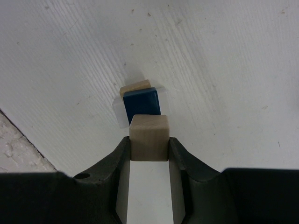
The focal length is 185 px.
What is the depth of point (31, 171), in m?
0.216
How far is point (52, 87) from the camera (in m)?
0.188
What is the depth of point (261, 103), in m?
0.213
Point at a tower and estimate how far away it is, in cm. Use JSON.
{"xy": [135, 87], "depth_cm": 17.6}
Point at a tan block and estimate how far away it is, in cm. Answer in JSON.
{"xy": [148, 131], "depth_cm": 13.3}
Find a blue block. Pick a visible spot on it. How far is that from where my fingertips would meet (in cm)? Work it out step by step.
Where the fingertips would meet: pixel (151, 137), depth ≈ 14.9 cm
Blue block: pixel (141, 103), depth ≈ 15.7 cm
Forward = object depth − fingertip depth = 15.7 − 14.9 = 0.8 cm
Right of the fingertips ≈ -0.8 cm
Down from the fingertips ≈ -2.7 cm
Straight-line distance = √(forward² + right² + down²) = √(0.8² + (-0.8)² + (-2.7)²) = 2.9 cm
